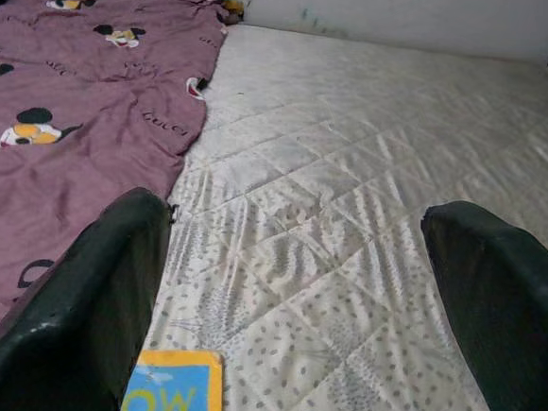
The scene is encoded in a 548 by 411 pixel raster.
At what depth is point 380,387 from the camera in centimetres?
42.0

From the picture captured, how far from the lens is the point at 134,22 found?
3.429ft

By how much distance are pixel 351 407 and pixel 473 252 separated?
377mm

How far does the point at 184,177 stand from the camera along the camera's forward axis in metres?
0.641

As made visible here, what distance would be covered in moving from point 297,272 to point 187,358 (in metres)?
0.181

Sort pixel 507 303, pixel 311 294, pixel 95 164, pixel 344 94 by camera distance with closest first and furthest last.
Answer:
pixel 507 303 < pixel 311 294 < pixel 95 164 < pixel 344 94

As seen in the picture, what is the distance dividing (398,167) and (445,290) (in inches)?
27.05

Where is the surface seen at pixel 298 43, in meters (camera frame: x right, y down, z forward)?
(0.075, -0.504, 1.194)

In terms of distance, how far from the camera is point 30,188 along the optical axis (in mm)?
543

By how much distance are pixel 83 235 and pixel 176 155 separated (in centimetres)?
61.7

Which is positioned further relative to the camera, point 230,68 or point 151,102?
point 230,68

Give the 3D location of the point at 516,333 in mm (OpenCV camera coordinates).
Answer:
(42, 22, 68)

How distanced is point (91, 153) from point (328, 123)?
478mm

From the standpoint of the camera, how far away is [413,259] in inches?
22.41

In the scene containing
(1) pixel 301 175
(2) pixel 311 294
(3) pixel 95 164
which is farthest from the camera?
(1) pixel 301 175

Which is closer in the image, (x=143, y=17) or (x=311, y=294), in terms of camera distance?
(x=311, y=294)

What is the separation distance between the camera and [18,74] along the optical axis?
79.1 cm

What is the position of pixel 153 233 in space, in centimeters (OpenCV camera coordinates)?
(-2.6, 0.6, 8.4)

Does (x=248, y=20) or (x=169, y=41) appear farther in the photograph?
(x=248, y=20)

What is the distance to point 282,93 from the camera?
921mm

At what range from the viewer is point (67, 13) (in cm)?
102.0

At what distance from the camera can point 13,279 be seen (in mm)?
430

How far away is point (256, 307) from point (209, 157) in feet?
1.040
